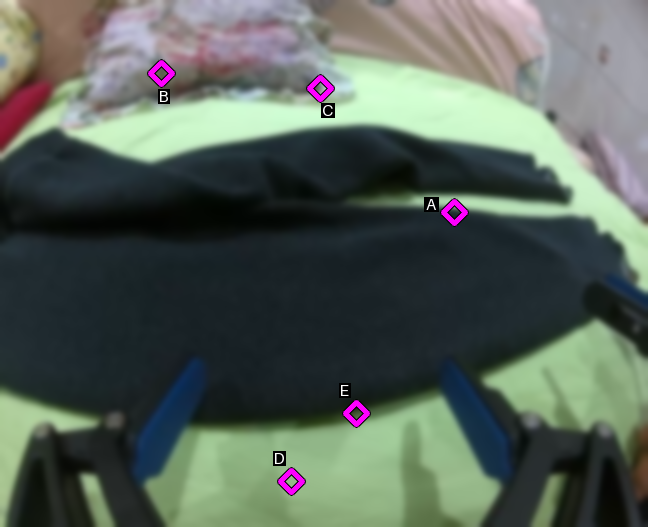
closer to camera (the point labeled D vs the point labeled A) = The point labeled D.
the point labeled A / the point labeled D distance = 20 centimeters.
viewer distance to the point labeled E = 13 centimeters.
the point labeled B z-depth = 35 centimeters.
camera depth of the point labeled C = 45 centimeters.
